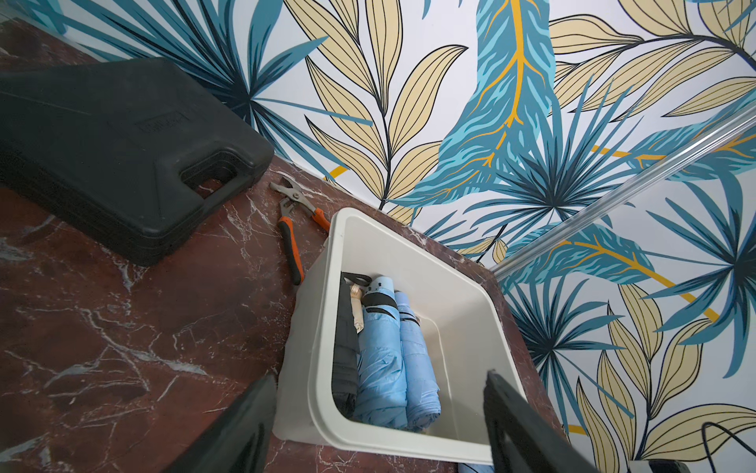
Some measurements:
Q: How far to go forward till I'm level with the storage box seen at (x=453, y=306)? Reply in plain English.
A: The forward offset of the storage box seen at (x=453, y=306) from the gripper's fingertips along the approach axis is 28.1 centimetres.
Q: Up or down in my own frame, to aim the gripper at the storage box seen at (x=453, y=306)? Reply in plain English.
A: For pointing at the storage box seen at (x=453, y=306), the required vertical shift in the gripper's frame is down.
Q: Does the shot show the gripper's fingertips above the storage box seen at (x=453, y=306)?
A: No.
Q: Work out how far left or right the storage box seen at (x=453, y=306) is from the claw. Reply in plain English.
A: The lateral offset of the storage box seen at (x=453, y=306) from the gripper fingertips is 12.6 centimetres to the right.
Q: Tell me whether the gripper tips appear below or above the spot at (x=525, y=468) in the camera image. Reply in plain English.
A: The gripper tips appear above the spot at (x=525, y=468) in the camera image.
